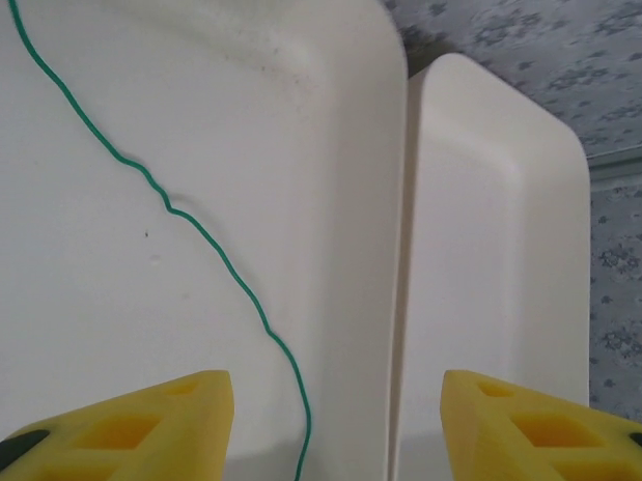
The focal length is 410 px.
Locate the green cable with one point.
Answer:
(202,232)

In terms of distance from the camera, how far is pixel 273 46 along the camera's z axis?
291 mm

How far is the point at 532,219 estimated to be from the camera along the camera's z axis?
1.459 feet

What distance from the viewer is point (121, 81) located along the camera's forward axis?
9.33 inches

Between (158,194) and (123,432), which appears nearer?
(123,432)

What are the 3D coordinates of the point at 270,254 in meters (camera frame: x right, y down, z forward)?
(-0.035, 0.010, 0.283)

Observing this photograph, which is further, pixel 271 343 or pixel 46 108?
pixel 271 343

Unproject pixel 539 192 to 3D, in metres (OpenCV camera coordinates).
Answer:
(0.242, -0.053, 0.441)

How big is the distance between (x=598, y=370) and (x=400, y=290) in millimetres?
493

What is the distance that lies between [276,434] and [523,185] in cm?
36.9

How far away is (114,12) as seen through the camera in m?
0.24

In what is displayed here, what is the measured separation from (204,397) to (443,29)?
0.33 m

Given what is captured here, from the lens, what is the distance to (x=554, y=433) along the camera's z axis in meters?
0.07

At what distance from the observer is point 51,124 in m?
0.22

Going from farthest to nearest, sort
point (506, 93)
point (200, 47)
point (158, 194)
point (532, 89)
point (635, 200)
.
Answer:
point (635, 200) → point (532, 89) → point (506, 93) → point (200, 47) → point (158, 194)

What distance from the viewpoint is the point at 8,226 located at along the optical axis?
0.667 ft

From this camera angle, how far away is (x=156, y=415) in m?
0.07

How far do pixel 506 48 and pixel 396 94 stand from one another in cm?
13.7
